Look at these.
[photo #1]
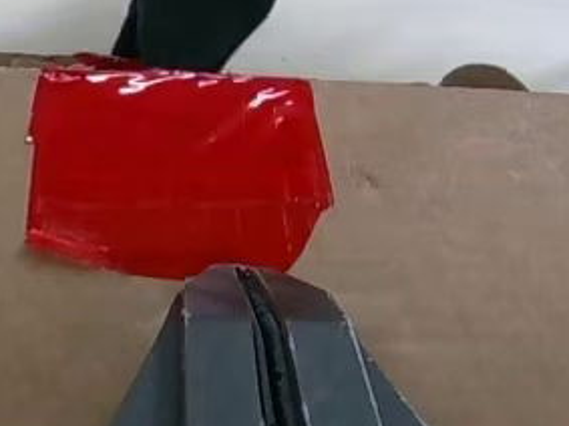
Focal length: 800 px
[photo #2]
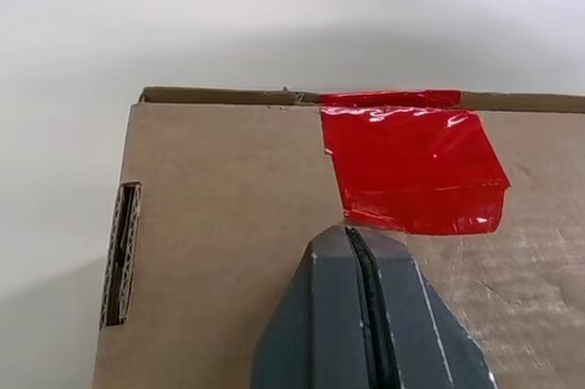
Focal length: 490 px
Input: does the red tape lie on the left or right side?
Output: Right.
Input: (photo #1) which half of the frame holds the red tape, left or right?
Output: Left.
